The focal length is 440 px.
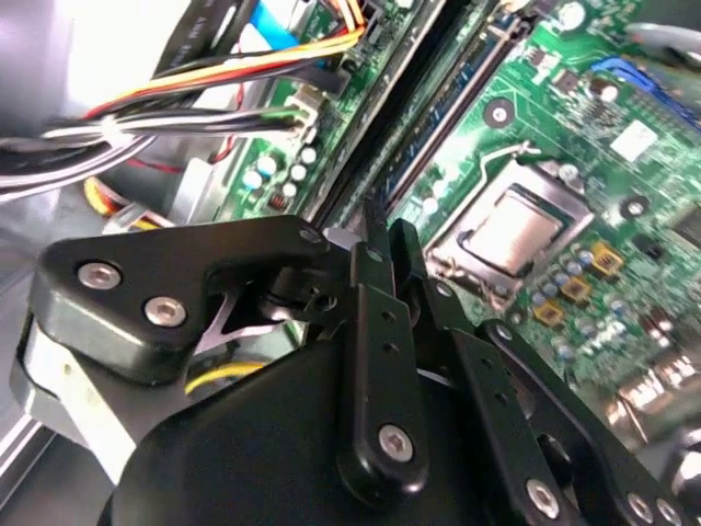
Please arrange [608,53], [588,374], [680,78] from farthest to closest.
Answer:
[588,374], [608,53], [680,78]

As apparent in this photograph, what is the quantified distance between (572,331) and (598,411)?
5.3cm

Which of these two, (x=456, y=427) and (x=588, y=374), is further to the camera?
(x=588, y=374)

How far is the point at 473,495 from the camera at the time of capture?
6.9 centimetres

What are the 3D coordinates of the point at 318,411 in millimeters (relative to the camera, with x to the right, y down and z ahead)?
(-5, 25, 71)

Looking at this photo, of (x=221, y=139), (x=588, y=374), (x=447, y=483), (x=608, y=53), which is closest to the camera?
(x=447, y=483)

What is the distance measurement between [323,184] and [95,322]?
0.399ft

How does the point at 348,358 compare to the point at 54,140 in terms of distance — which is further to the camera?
the point at 54,140

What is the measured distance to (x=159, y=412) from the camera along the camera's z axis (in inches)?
2.66

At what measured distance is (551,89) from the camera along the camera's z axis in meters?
0.16

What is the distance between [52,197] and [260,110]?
0.09 meters

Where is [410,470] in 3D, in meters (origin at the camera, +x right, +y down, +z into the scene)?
(0.009, 0.029, 0.060)

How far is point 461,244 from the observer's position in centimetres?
19.8

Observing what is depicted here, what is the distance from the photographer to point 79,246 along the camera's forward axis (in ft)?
0.24

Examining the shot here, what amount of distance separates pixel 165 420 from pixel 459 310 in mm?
82

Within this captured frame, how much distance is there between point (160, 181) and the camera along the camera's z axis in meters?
0.21

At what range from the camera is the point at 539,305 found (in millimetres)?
211

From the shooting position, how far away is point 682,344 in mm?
217

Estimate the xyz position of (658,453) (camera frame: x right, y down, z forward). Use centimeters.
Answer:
(13.6, 8.5, 18.9)

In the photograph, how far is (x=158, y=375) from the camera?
7.0 cm

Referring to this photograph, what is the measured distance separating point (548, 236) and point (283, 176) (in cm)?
12.0

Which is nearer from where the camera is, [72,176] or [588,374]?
[72,176]

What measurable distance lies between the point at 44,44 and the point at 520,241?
0.740ft
